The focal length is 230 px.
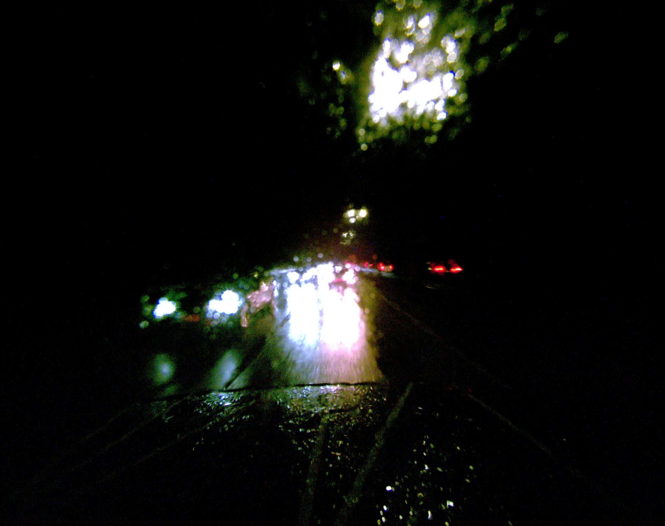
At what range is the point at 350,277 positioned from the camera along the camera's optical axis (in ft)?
53.6

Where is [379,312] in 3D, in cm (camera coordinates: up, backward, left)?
(-154, -774, -151)

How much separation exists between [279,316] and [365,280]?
14038 millimetres

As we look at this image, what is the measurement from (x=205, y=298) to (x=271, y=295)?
3.63 m

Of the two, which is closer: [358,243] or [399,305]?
[399,305]

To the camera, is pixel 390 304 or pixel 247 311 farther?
pixel 390 304

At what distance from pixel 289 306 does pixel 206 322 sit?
14.8ft

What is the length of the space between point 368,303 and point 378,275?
10.2 metres

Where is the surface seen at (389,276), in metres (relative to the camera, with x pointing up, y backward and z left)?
(-0.75, -15.83, -3.76)

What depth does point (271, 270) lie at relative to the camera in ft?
160

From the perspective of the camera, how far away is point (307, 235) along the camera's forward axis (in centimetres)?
6407

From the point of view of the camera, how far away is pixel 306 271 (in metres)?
20.3

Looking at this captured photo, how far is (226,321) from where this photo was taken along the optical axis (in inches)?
203

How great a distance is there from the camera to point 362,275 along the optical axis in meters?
26.3

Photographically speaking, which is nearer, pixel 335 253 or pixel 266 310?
pixel 266 310

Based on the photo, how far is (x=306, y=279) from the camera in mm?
20206

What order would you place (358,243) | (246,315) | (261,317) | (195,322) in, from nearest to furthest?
(195,322), (246,315), (261,317), (358,243)

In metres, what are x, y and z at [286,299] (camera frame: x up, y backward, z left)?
(-1.65, -11.41, 2.30)

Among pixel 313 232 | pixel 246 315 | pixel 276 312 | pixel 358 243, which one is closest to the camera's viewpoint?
pixel 246 315

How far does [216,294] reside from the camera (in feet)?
19.8

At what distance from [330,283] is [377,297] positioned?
199 inches

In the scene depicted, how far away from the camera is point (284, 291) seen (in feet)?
49.5

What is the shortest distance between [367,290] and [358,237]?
28.5 m
